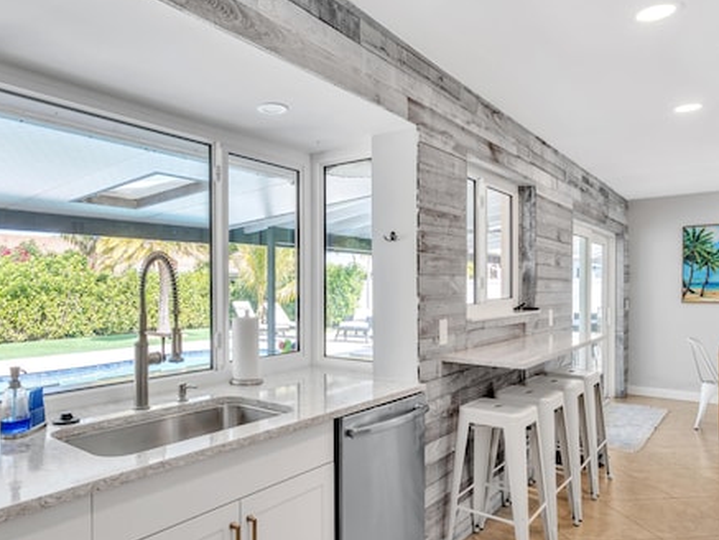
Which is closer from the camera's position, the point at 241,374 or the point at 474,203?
the point at 241,374

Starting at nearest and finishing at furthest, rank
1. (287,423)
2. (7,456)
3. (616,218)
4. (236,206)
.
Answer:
(7,456), (287,423), (236,206), (616,218)

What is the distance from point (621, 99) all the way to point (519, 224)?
3.28 ft

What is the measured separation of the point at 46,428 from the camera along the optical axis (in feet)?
5.16

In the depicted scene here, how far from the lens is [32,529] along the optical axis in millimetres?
1082

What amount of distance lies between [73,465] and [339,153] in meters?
2.14

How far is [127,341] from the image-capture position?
6.96 feet

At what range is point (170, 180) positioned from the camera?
232 cm

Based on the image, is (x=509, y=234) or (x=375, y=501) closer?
(x=375, y=501)

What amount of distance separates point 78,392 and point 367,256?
66.1 inches

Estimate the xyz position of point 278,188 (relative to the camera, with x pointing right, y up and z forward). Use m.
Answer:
(-0.44, 0.44, 2.91)

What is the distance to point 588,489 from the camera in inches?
147

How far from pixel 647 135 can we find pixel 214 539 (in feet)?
13.3

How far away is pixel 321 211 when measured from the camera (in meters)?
3.05

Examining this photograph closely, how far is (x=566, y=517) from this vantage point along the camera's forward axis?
329cm

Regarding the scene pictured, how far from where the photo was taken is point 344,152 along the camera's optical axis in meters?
2.97

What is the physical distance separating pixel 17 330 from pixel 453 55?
87.1 inches

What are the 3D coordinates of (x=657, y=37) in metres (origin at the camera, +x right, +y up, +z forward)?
(1.31, 1.03, 2.59)

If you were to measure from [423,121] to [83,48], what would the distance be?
1.54m

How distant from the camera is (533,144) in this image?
4041 millimetres

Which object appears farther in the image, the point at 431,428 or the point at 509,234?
the point at 509,234

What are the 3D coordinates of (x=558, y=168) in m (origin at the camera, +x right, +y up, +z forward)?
(1.58, 0.80, 4.54)

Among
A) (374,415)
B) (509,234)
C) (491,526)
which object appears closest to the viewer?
(374,415)
